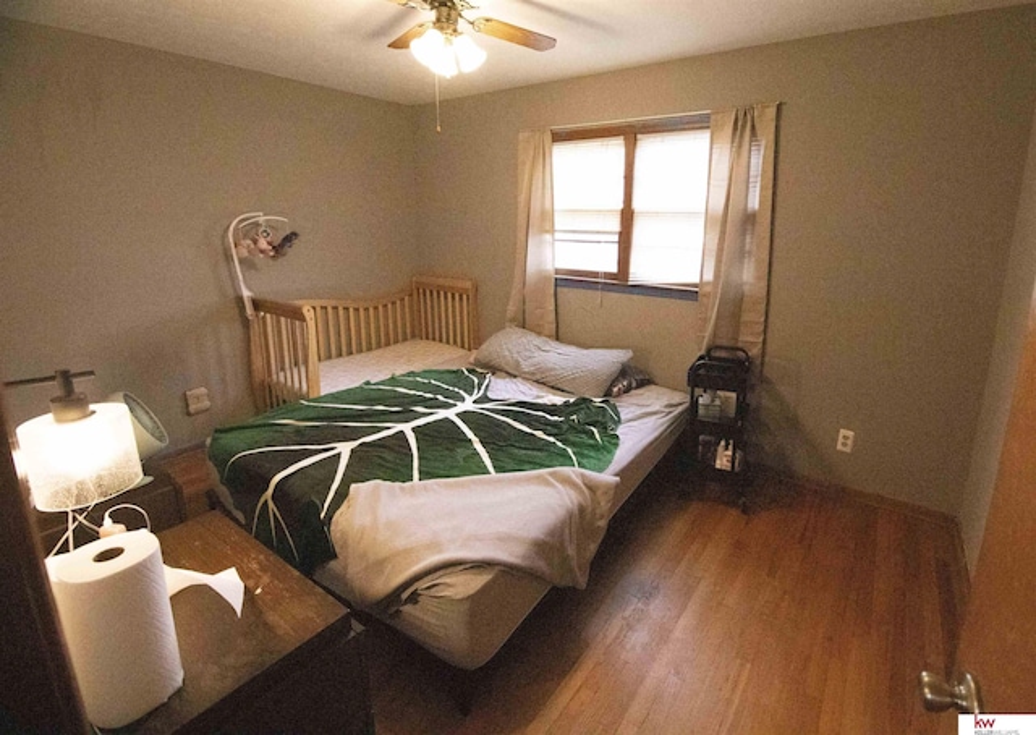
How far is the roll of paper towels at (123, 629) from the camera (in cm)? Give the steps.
Edges: (96, 540), (144, 717)
Actual span ≈ 28.3 cm
Span in the image = √((144 - 96)² + (717 - 540)²) = 183 px
Focal length ≈ 530 px
Depth = focal length · actual span / span in the image = 530 · 28.3 / 183 = 82.0 cm
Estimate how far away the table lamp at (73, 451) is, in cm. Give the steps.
Edges: (59, 370), (107, 535)
Actual span ≈ 31.9 cm
Span in the image = √((107 - 59)² + (535 - 370)²) = 172 px
Depth = focal length · actual span / span in the image = 530 · 31.9 / 172 = 98.3 cm
